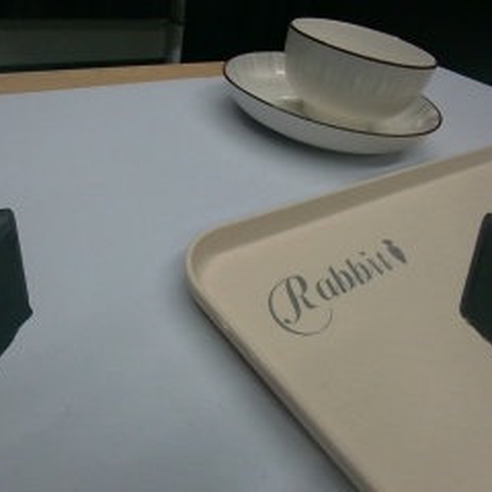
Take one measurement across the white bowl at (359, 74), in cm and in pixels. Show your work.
Actual span: about 10.3 cm
Edge pixels: (285, 59), (420, 93)
Apparent span = sqrt((420 - 285)^2 + (93 - 59)^2) = 139 px
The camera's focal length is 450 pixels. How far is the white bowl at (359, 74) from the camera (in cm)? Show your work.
Distance = focal length * actual span / apparent span = 450 * 10.3 / 139 = 33.3 cm
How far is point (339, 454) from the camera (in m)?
0.138
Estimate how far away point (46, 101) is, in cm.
33.4
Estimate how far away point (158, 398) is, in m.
0.154
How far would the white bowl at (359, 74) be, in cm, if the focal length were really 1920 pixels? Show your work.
Distance = focal length * actual span / apparent span = 1920 * 10.3 / 139 = 142.3 cm
